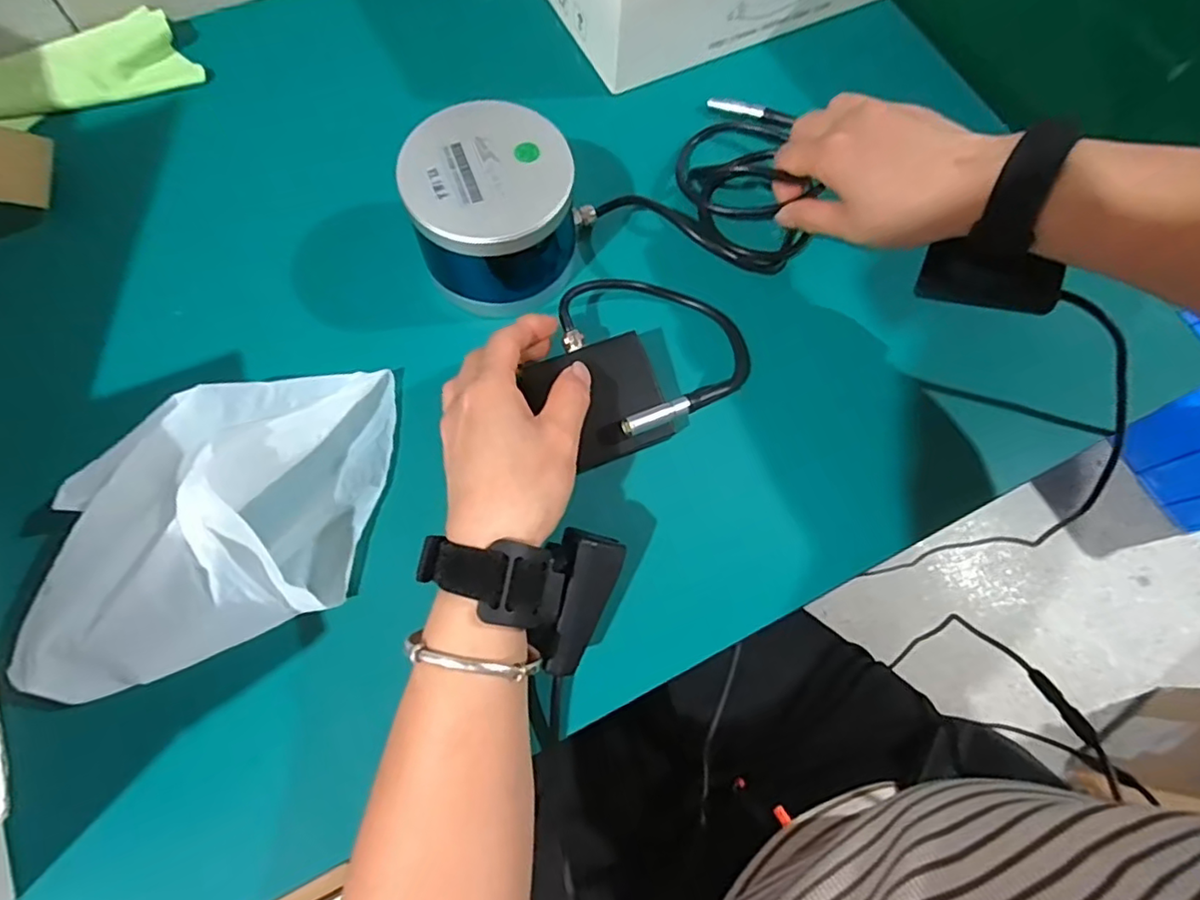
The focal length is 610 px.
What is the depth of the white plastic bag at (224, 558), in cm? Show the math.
Edges: (10, 682), (392, 375)
Actual span ≈ 25.9 cm
Apparent span = sqrt((392 - 10)^2 + (682 - 375)^2) = 490 px
Distance = focal length * actual span / apparent span = 610 * 25.9 / 490 = 32.2 cm
